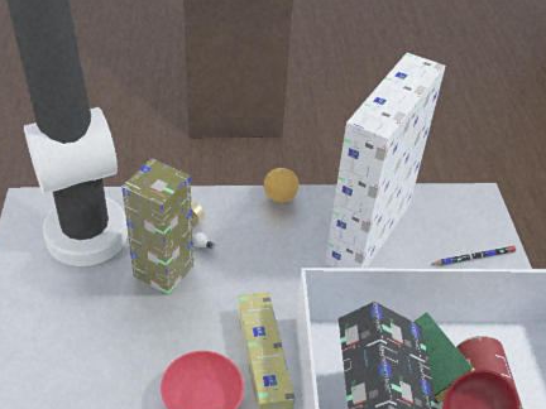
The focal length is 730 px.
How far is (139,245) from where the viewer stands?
42.60 inches

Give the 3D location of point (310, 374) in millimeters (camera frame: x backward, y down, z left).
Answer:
(-929, 213, -45)

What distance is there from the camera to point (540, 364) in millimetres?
1083

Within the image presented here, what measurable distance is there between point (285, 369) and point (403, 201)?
381 mm

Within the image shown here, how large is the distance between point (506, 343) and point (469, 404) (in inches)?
7.91

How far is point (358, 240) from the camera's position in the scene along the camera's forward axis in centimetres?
111.6

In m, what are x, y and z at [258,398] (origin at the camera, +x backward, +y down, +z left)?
(-0.977, 0.257, 0.020)

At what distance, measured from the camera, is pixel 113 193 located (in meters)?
1.28

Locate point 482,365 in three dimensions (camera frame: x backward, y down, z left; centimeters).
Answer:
(-100.0, 21.2, -27.4)

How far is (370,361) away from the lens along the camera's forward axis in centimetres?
89.5

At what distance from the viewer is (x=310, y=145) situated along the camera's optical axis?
260.1 centimetres

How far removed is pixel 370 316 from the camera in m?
0.93

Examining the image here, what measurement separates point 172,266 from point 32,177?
148.8 cm

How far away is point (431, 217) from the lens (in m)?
1.28

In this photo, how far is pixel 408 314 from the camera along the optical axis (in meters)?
1.11
